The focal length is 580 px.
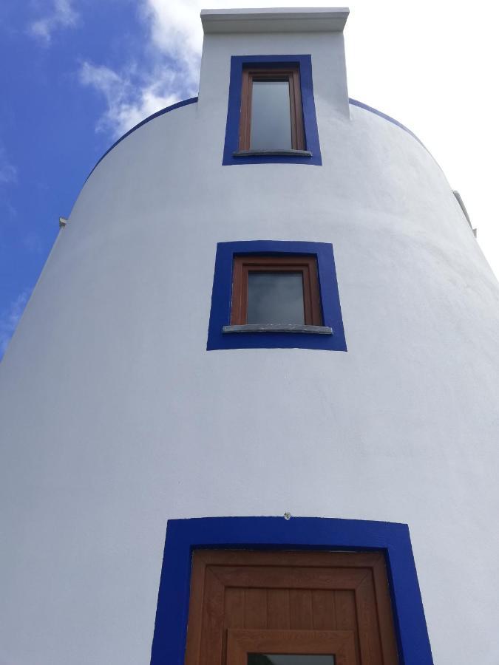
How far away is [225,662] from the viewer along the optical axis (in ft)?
13.4

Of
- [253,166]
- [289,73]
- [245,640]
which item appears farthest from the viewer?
[289,73]

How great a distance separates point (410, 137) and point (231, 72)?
2.96m

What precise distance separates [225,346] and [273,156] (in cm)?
311

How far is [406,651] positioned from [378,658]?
234 millimetres

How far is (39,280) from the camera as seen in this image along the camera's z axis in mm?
8000

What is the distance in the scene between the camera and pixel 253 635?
13.7 feet

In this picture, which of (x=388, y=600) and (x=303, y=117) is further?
(x=303, y=117)

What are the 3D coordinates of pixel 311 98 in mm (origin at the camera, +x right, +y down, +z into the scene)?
(908, -3421, 8430)

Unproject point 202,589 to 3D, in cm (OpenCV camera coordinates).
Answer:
(-35, 192, 430)

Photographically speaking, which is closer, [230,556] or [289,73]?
[230,556]

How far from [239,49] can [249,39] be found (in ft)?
1.03

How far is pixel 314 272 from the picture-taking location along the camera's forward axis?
6246 millimetres

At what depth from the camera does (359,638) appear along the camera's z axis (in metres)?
4.15

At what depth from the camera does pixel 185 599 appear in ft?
13.6

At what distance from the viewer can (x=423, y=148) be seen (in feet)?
30.3

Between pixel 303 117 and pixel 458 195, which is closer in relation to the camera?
pixel 303 117

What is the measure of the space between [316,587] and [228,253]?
3.45 m

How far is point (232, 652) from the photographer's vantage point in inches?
161

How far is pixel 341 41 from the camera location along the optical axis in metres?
9.15

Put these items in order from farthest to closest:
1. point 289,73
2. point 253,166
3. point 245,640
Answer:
point 289,73
point 253,166
point 245,640

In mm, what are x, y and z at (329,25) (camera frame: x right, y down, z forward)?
(1280, -4924, 9242)

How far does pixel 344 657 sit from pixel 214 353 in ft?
8.76
